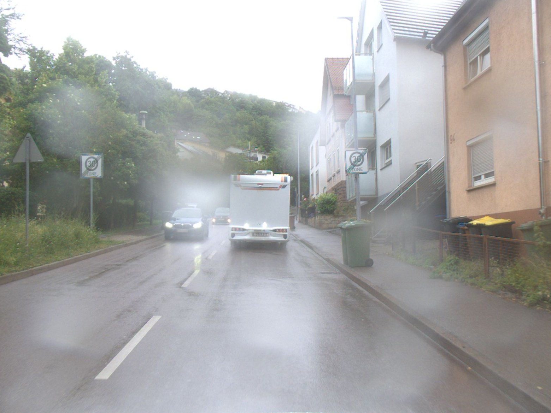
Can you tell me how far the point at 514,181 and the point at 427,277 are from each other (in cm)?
393

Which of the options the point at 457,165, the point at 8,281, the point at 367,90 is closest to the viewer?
the point at 8,281

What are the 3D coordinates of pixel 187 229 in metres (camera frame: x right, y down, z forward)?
(-4.05, 1.02, 26.31)

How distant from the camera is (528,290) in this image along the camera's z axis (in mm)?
8159

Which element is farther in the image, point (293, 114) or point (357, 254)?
point (293, 114)

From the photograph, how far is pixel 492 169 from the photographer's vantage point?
15243 millimetres

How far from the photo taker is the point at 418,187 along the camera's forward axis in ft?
67.9

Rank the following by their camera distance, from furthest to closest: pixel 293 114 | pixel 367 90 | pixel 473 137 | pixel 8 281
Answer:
pixel 367 90
pixel 293 114
pixel 473 137
pixel 8 281

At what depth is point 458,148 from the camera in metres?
17.4

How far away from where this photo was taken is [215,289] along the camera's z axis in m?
10.6

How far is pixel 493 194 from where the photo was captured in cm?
1491

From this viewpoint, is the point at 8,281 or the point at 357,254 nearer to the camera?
the point at 8,281

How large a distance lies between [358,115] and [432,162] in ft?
32.7

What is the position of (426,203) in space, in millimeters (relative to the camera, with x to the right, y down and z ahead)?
(5489, -101, 20782)

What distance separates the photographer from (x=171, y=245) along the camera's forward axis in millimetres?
22695

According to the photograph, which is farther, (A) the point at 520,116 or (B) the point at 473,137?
(B) the point at 473,137

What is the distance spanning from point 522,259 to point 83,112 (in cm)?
2288

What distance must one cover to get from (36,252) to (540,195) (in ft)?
40.5

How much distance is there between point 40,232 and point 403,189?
43.5 feet

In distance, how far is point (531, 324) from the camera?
6.77 meters

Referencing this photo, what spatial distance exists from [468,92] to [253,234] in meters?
8.36

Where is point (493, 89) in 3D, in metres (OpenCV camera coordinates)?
(5.66, -2.91, 14.85)

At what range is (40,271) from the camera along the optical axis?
42.2 ft
